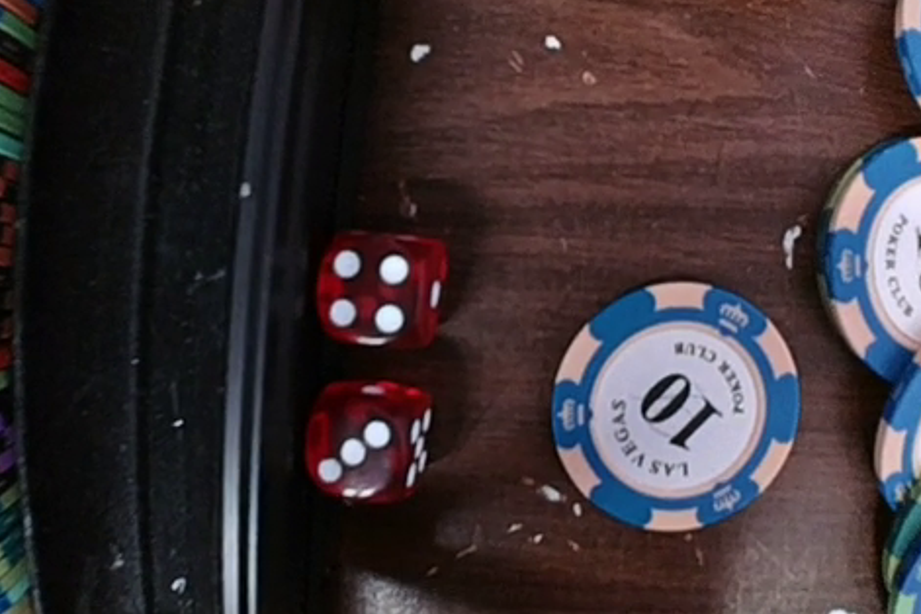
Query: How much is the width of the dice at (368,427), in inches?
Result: Approx. 0.7 inches
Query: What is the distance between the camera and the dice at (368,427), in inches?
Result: Approx. 3.7 inches
